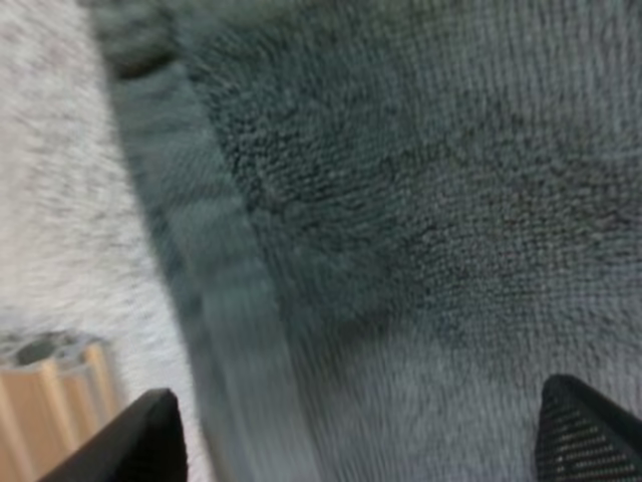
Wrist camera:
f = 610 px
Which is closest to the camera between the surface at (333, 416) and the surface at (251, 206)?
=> the surface at (251, 206)
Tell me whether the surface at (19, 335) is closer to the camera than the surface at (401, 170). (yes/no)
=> no
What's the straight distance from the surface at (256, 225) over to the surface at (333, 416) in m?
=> around 0.058 metres
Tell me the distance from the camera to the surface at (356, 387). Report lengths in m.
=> around 0.160 metres
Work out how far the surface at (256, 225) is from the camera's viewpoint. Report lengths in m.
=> around 0.145 metres
